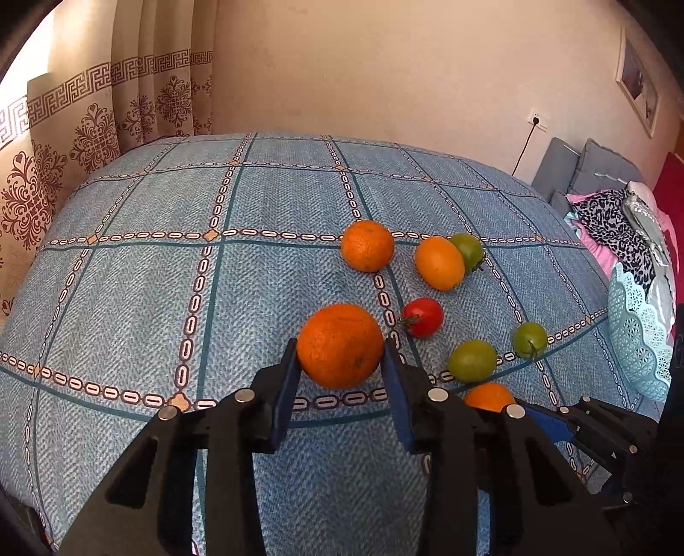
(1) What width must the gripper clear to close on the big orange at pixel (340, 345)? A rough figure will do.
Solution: About 37 mm across.
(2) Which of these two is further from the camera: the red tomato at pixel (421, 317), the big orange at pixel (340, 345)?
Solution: The red tomato, it's more distant.
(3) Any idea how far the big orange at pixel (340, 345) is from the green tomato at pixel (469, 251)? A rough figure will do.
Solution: Straight line: 151 mm.
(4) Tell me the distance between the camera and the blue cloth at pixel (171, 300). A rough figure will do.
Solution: The depth is 144 mm.
